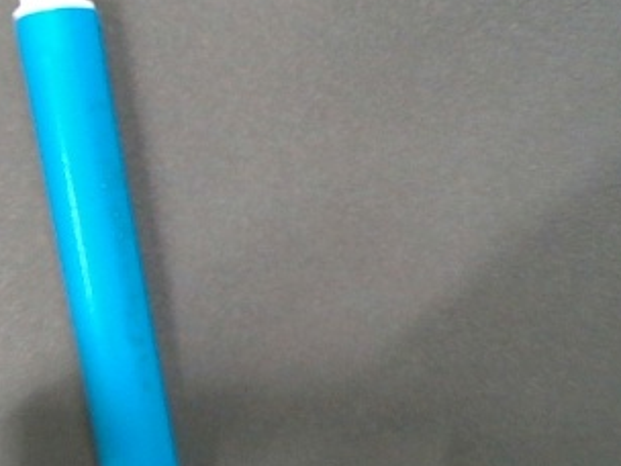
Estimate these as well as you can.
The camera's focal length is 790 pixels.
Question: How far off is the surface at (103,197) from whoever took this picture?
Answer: 145mm.

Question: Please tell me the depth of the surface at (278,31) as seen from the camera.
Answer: 156mm.

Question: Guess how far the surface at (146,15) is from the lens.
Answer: 154mm.

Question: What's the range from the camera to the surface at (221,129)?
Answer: 157mm.

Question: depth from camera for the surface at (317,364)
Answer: 163mm.

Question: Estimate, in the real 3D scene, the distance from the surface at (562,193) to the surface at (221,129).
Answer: 68mm.

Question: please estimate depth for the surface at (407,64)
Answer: 158mm.

